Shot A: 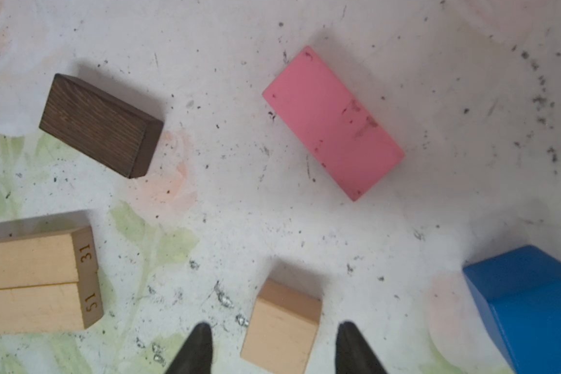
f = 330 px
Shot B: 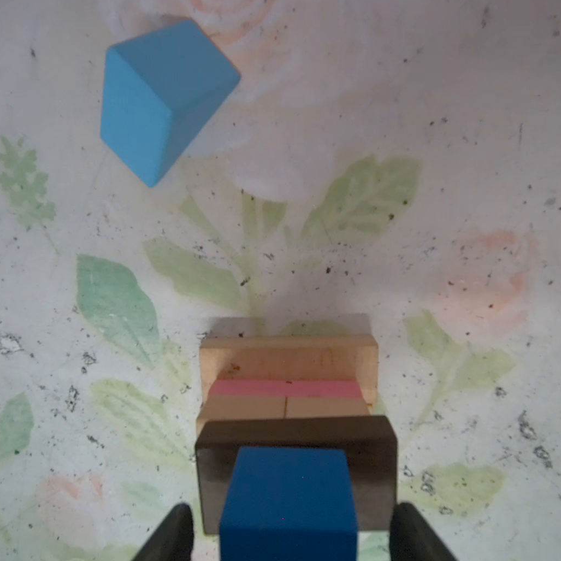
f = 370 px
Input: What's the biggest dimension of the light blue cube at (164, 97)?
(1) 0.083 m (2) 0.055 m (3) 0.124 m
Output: (2)
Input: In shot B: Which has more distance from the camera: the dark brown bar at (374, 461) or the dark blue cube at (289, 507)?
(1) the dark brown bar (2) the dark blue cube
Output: (1)
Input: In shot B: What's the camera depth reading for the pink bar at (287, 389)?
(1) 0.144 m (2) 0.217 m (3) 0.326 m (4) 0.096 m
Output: (1)
